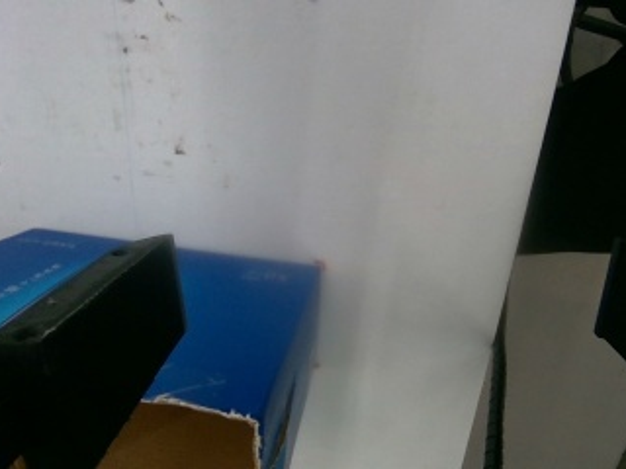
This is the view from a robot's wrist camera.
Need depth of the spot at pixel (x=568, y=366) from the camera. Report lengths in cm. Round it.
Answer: 100 centimetres or so.
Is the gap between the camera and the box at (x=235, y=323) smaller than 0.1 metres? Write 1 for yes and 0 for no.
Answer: 0
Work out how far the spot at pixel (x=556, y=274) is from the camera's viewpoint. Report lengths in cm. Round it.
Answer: The depth is 92 centimetres.
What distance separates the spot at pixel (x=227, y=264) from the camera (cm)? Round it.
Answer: I'd say 32 centimetres.
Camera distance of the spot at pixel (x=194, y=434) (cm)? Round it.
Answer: Roughly 29 centimetres.
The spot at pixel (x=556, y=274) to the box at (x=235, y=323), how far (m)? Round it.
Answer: roughly 0.90 metres
